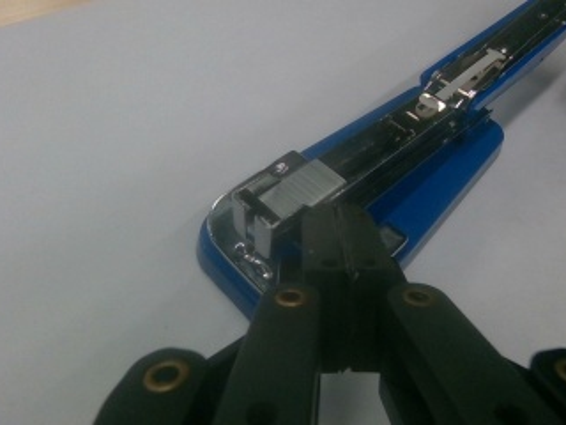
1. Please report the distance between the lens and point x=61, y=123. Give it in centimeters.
16.9
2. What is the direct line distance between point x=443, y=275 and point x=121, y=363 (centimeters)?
10.6
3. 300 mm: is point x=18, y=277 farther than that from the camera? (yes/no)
No.
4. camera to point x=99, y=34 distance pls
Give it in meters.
0.212
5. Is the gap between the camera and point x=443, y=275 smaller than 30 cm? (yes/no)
Yes.
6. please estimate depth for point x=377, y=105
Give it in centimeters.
18.5
